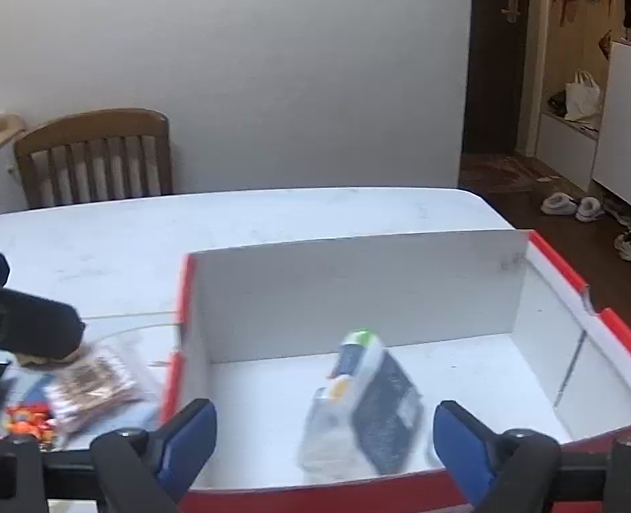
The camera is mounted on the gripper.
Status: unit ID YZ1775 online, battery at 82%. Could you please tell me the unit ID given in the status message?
The unit ID is YZ1775.
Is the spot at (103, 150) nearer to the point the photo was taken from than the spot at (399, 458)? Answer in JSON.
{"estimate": false}
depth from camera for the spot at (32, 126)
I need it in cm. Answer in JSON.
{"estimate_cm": 124}
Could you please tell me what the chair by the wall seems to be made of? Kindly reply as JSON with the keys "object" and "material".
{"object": "chair", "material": "wood"}
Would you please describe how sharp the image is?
Somewhat blurry and soft
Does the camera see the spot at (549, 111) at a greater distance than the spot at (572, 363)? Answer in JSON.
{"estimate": true}
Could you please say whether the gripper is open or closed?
The gripper is open, with a wide gap between its blue-padded fingers.
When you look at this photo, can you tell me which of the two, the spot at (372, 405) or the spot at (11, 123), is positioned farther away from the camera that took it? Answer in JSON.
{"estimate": "spot at (11, 123)"}
